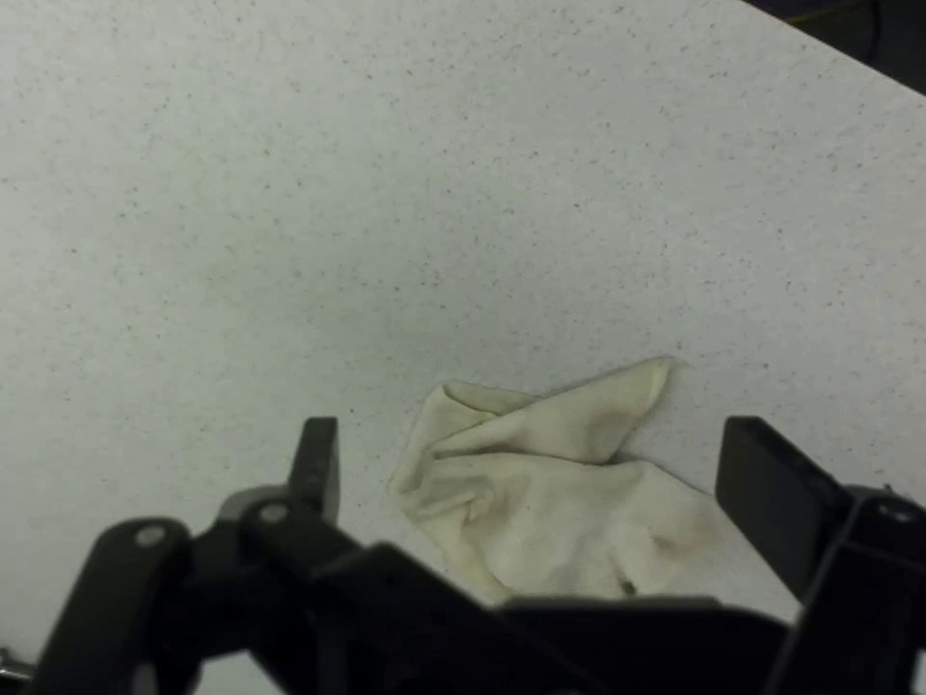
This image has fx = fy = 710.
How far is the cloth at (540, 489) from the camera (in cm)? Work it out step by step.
Real span ~ 16.0 cm
Opposite edges: (400, 506), (668, 474)
Span in the image = sqrt((668 - 400)**2 + (506 - 474)**2) = 270 px
Distance = focal length * real span / span in the image = 710 * 16.0 / 270 = 42.1 cm
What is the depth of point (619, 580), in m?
0.455
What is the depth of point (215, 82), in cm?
35.4
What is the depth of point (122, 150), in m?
0.371
